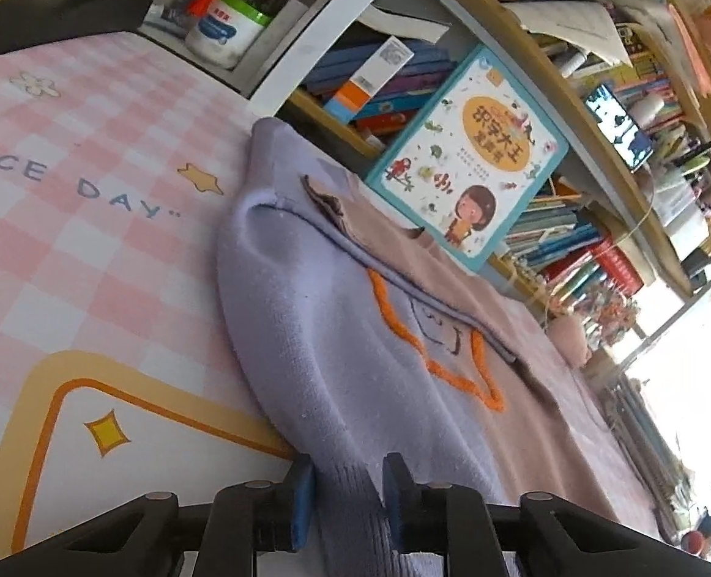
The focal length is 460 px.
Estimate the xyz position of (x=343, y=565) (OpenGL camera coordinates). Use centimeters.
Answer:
(-0.4, -8.4, -12.1)

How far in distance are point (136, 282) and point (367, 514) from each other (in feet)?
0.421

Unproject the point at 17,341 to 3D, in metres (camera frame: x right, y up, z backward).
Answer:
(-0.106, -0.013, -0.114)

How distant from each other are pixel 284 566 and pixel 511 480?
0.611 feet

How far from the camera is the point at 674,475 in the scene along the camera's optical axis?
58.3 cm

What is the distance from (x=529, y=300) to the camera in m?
0.806

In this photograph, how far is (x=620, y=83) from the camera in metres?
0.652

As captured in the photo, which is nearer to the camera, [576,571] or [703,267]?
[576,571]

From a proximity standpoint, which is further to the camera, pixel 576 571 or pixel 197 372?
pixel 197 372

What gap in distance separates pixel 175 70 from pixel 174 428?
443mm

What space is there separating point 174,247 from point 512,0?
0.632 m

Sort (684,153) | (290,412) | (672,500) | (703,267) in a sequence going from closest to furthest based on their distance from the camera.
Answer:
(290,412) < (672,500) < (684,153) < (703,267)

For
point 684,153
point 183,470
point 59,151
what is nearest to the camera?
point 183,470

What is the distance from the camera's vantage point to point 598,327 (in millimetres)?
907

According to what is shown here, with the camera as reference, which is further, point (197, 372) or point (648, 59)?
point (648, 59)

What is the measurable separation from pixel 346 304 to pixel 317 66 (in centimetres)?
48.3

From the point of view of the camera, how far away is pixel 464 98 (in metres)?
0.613

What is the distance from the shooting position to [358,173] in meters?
0.641

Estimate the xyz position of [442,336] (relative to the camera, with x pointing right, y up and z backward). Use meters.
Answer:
(0.070, -0.038, -0.359)

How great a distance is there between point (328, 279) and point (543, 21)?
494 mm

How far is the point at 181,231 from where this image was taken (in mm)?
224

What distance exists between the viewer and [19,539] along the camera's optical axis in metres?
0.075

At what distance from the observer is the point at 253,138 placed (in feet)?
1.297
